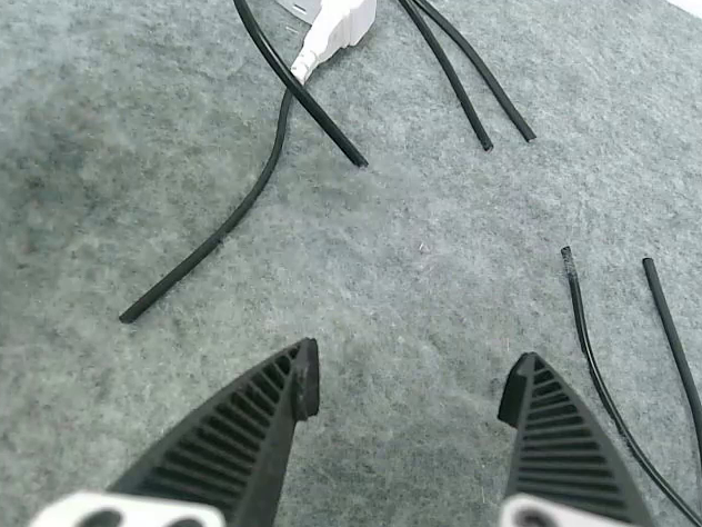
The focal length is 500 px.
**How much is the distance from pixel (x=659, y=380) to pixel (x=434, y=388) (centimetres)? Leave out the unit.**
9.8

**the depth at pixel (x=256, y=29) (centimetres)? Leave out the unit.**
19.8

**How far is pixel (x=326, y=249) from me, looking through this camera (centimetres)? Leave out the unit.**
18.8

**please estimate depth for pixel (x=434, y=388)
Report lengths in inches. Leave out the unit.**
6.9

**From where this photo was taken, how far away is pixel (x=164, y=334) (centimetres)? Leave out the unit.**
16.2

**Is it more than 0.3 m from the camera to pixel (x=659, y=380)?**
no

